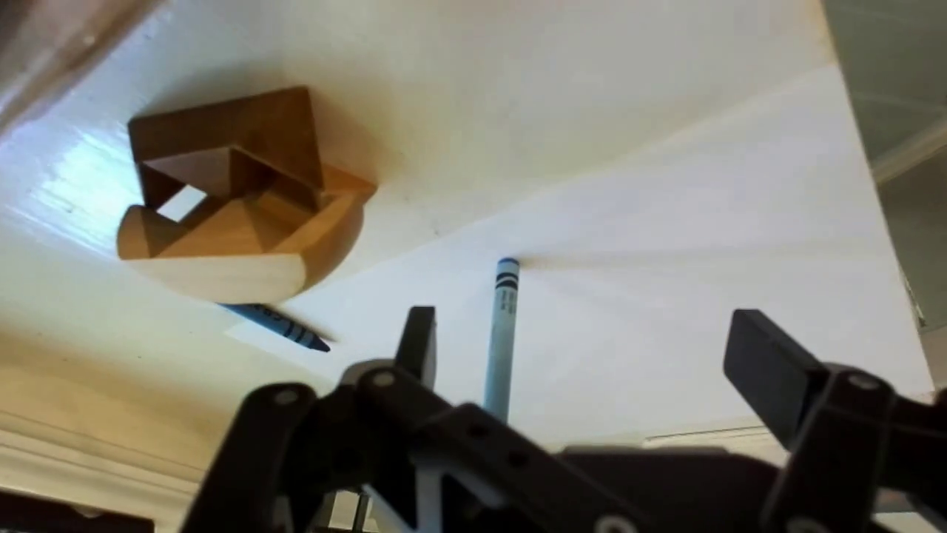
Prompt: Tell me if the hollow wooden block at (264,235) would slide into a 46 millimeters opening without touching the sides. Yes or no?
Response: No

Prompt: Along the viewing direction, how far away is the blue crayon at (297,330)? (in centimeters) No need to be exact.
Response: 27 centimeters

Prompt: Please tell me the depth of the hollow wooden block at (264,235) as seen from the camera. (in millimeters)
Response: 147 millimeters

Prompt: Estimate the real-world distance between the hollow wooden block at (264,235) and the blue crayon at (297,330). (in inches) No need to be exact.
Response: 5 inches

